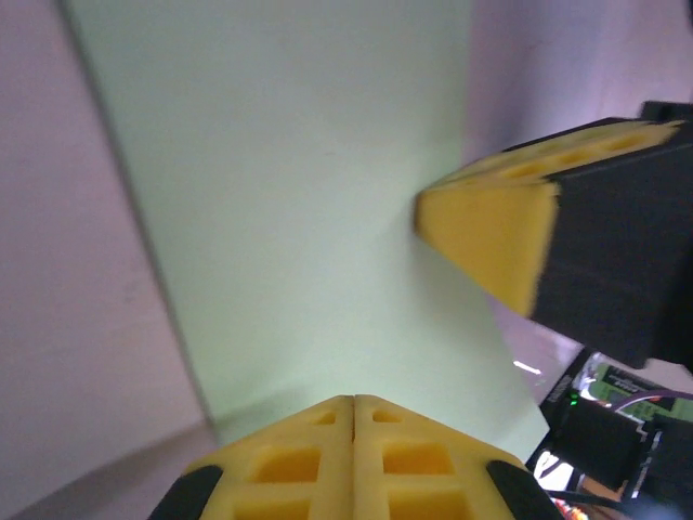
camera-to-spot at (488, 212) distance	107 mm.
the spot at (49, 412) range from camera	67 mm.
d(the spot at (118, 402), the spot at (599, 449))	394 mm.
Distance (the spot at (49, 412), the spot at (488, 212))	99 mm.
the spot at (161, 260) depth (from camera)	73 mm.
camera depth of the spot at (13, 413)	63 mm.
the spot at (238, 380) depth from viewpoint	95 mm.
greater camera distance (the spot at (118, 402), the spot at (599, 449))	The spot at (599, 449).
